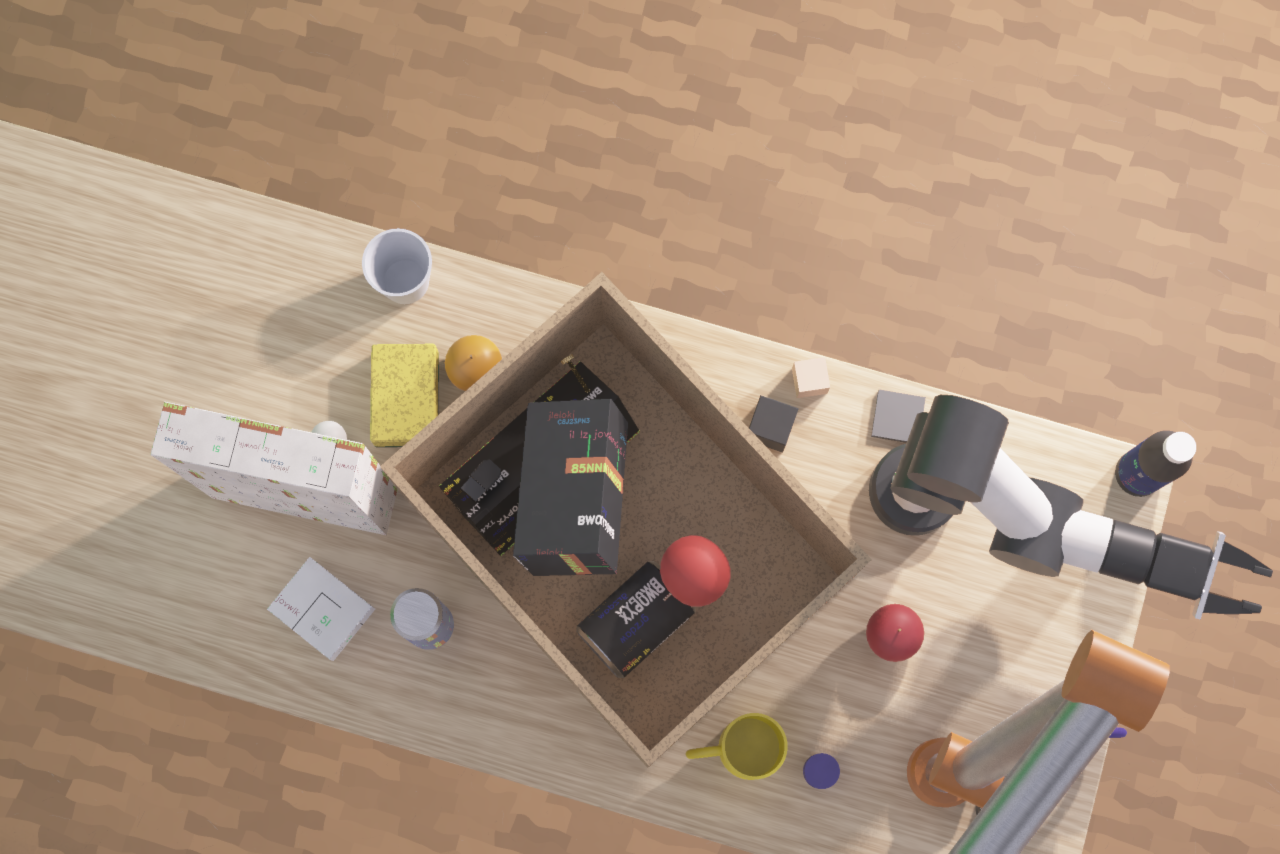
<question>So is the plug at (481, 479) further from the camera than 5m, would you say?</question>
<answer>No</answer>
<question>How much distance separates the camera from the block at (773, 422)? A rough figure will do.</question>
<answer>2.1m</answer>
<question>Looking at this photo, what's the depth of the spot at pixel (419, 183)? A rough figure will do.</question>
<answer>3.1m</answer>
